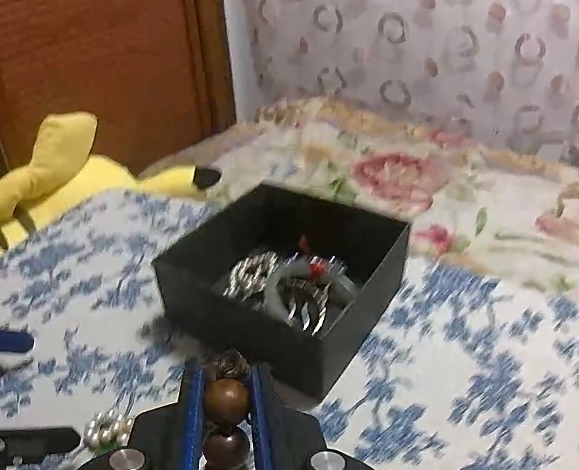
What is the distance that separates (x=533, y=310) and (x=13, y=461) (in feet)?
1.15

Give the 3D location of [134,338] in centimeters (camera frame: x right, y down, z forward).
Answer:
(-10.9, 7.3, 28.9)

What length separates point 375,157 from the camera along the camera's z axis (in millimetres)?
1232

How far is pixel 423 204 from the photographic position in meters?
1.00

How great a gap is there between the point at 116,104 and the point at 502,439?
1126 mm

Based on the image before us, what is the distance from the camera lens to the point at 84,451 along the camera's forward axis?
210 mm

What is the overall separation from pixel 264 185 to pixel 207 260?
8.0cm

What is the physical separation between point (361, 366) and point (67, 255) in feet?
0.96

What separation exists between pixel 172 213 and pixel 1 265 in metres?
0.19

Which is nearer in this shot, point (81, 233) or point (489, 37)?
point (81, 233)

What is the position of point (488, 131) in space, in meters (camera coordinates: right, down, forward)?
(0.953, -0.496, 1.892)

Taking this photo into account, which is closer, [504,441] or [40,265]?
[504,441]

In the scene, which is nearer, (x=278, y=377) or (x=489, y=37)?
(x=278, y=377)

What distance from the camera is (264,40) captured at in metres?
2.18

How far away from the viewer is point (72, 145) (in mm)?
660

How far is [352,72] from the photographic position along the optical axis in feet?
6.78

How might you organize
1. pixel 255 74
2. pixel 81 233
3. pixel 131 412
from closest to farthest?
pixel 131 412 → pixel 81 233 → pixel 255 74

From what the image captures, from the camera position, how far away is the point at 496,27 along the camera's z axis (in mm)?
1626

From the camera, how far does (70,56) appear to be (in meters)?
0.89

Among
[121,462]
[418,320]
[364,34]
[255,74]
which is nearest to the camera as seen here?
[121,462]

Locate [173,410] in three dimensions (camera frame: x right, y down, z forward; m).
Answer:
(-0.026, 0.041, 0.093)

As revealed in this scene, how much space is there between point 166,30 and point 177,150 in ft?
1.25

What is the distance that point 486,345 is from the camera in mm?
272
